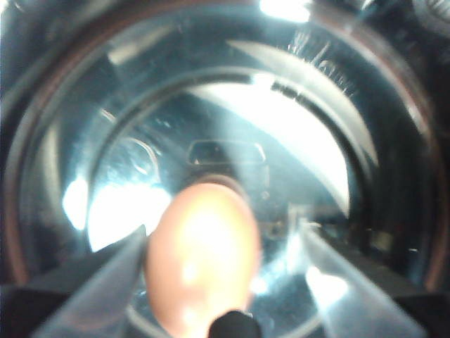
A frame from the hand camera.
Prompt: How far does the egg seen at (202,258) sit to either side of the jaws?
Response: left: 0.3 inches

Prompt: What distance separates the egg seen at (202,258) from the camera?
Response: 3.8 inches

